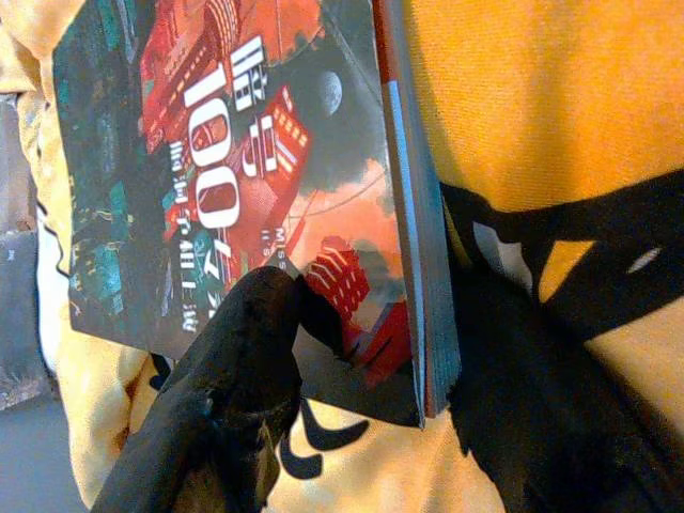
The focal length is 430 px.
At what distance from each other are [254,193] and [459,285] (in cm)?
5.9

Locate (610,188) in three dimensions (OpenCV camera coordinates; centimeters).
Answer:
(4.1, -1.0, 6.6)

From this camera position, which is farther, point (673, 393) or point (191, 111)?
point (191, 111)

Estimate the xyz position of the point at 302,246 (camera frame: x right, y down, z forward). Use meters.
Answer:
(-0.009, -0.002, 0.102)

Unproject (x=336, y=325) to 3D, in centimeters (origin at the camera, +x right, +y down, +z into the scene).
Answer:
(-0.1, 1.6, 9.7)

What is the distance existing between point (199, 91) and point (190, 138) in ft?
0.049

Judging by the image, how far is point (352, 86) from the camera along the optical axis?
85 mm

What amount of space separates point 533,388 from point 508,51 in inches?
2.10

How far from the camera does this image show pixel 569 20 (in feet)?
0.202

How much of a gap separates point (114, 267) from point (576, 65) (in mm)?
192

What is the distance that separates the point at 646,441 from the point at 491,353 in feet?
0.079

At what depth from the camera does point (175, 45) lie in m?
0.134

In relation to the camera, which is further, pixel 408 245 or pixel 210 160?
pixel 210 160

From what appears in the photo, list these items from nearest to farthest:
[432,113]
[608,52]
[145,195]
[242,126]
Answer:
[608,52] → [432,113] → [242,126] → [145,195]

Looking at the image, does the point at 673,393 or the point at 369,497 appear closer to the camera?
the point at 673,393

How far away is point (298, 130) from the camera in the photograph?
0.099 metres

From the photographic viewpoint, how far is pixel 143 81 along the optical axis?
15.7cm

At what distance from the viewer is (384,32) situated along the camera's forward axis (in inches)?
3.10

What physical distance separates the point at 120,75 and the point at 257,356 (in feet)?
0.513

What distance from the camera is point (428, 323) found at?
0.083 meters

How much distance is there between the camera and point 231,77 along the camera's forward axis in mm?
115

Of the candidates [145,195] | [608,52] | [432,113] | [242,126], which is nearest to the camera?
[608,52]

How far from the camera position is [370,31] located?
0.080m
